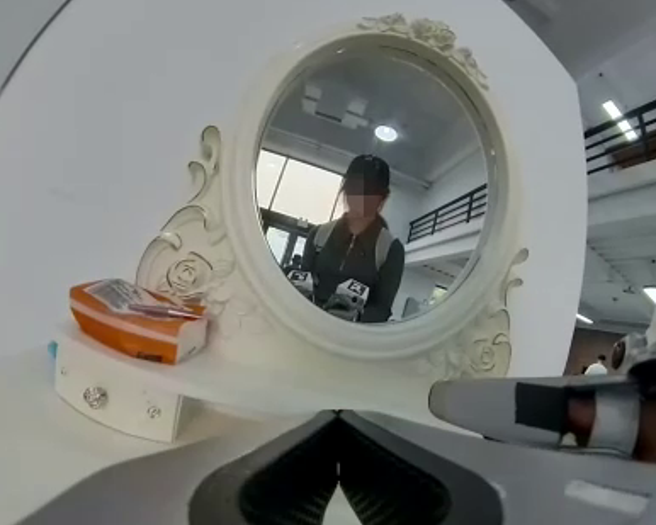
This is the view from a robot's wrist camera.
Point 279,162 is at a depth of 41 cm.
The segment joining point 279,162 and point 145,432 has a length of 42 cm.
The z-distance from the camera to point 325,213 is 42 cm.
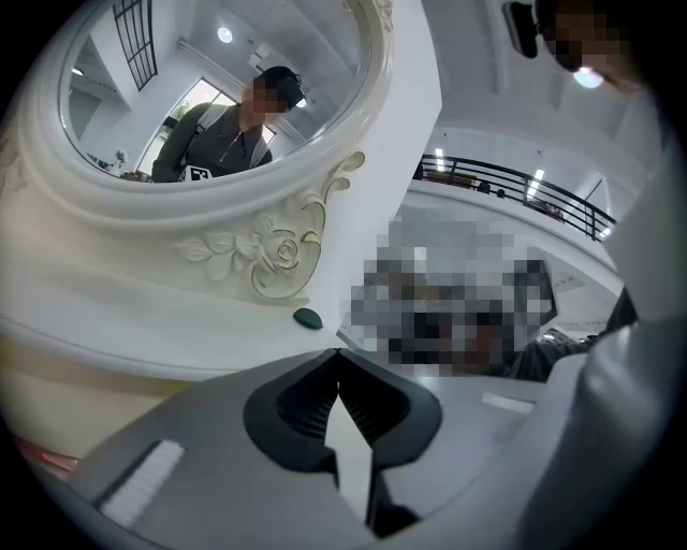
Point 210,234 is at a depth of 16 cm.
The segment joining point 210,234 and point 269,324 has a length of 14 cm.
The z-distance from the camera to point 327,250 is 32 cm.
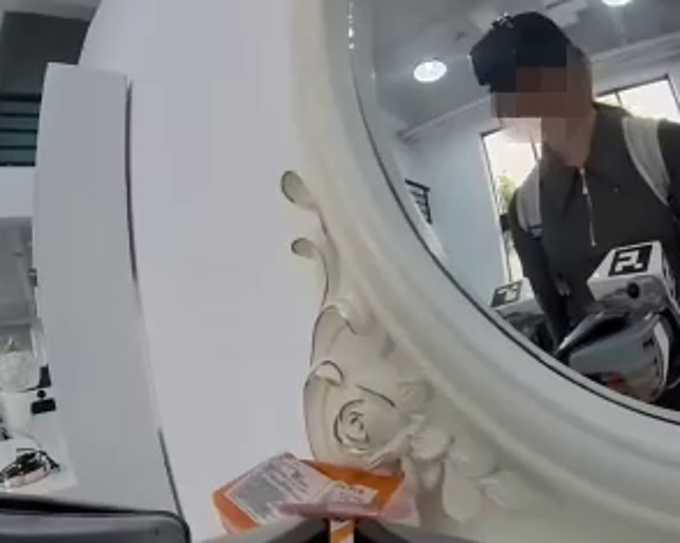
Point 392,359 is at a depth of 25 cm.
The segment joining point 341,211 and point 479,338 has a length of 14 cm.
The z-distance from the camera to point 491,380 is 18 cm.
